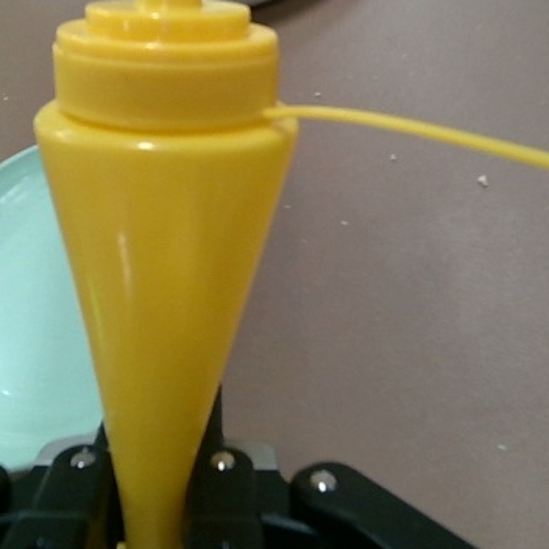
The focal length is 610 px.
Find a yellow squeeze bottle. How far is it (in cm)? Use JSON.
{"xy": [164, 155], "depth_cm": 8.1}
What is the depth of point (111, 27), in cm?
8.4
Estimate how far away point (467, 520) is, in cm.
21.3
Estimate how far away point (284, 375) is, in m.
0.27
